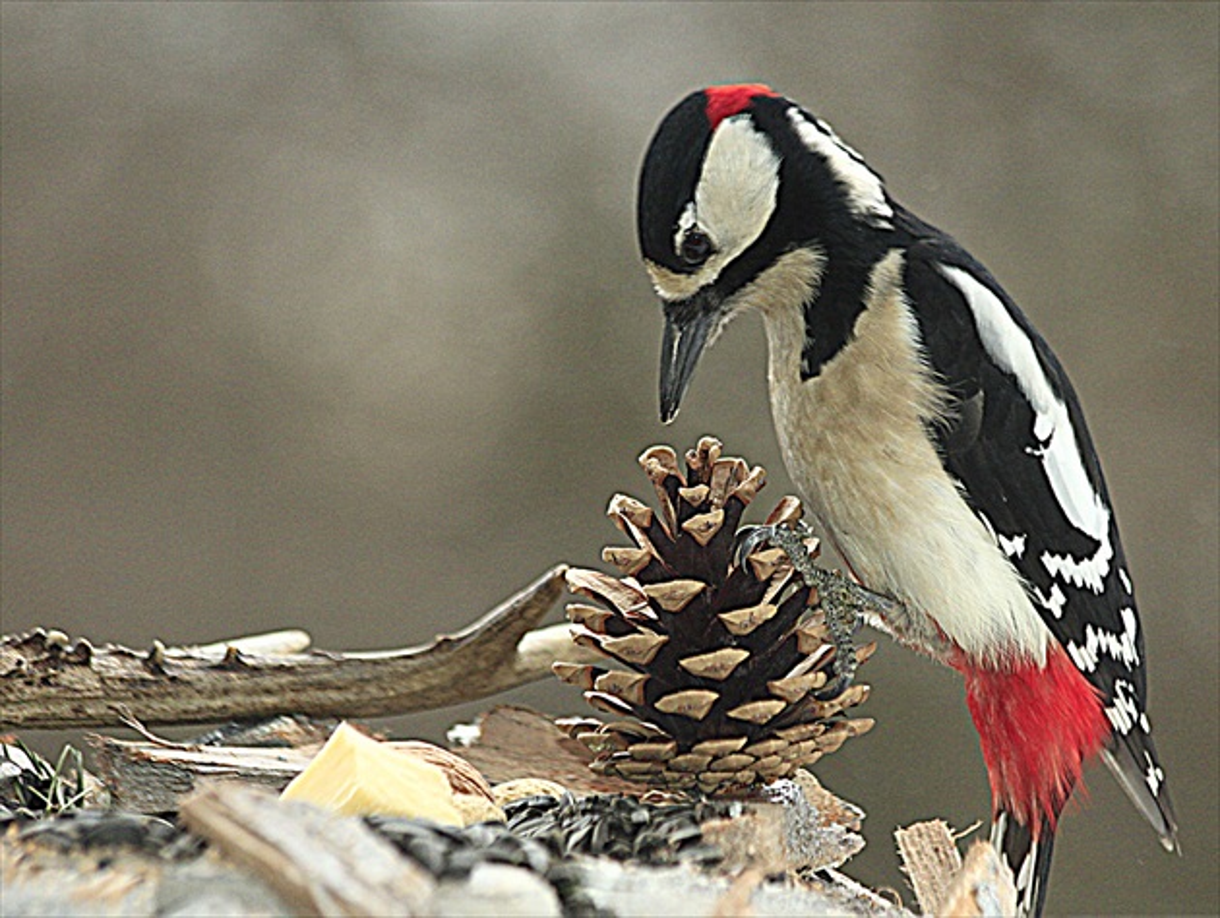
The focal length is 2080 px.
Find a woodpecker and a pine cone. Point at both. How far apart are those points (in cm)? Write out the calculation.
Woodpecker: at (916, 444), depth: about 45.2 cm
Pine cone: at (705, 640), depth: about 43.3 cm
Gap in the image plane: about 6.2 cm
Depth gap = 45.2 - 43.3 = 1.9 cm
Straight-line distance = sqrt(gap in the image plane^2 + depth gap^2) = sqrt(6.2^2 + 1.9^2) = 6.5 cm
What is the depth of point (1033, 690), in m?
0.458
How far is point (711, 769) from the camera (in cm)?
43.1
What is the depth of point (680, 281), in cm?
45.9
